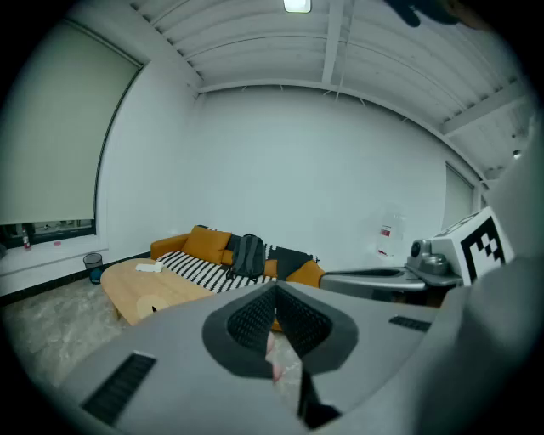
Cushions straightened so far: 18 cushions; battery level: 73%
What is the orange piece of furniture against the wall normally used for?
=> It is a sofa, normally used for sitting or lounging on.
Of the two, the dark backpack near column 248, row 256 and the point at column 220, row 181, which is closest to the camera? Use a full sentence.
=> Checking the dark backpack near column 248, row 256 against the point at column 220, row 181, the one with less depth is the dark backpack near column 248, row 256.
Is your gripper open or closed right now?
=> My gripper looks closed, with the finger tips together.
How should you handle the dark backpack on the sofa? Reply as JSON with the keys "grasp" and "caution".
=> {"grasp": "hold it by a strap or the top handle", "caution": "lift slowly, as the contents may be heavy or shift"}
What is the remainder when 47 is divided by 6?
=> The remainder is 5.
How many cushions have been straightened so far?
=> So far, 18 cushions have been straightened.
